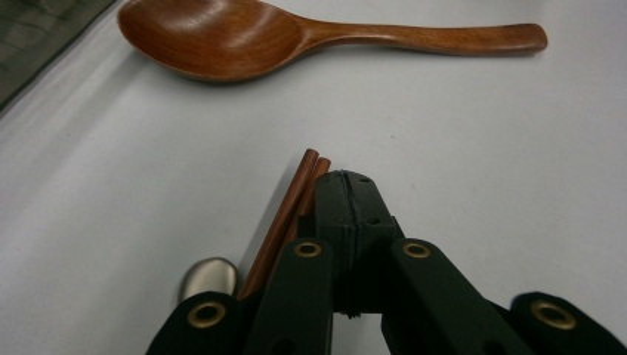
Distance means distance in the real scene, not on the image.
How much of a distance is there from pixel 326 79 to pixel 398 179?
52mm

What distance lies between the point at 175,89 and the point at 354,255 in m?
0.10

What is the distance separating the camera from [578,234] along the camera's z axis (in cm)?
12.0

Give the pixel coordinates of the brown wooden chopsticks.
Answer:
(290,213)

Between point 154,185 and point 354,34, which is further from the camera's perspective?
point 354,34

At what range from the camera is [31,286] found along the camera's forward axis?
0.10 m

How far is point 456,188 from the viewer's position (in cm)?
12.2

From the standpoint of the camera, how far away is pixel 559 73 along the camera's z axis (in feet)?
0.49

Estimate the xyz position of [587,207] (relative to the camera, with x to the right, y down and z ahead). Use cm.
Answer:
(10.7, 1.2, 12.5)

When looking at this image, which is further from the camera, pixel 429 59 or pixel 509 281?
pixel 429 59

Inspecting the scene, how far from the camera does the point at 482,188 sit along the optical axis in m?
0.12

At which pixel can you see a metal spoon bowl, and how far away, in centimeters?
(210,278), 9.6 centimeters

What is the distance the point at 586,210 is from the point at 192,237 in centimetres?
14.7

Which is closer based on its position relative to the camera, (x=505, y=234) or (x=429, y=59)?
(x=505, y=234)

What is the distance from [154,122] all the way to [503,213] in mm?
136

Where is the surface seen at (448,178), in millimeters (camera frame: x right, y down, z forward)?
(52, 0, 123)

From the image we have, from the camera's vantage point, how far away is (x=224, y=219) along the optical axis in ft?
0.36

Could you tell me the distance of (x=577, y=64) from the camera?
154 millimetres

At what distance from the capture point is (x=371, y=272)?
6.3 centimetres
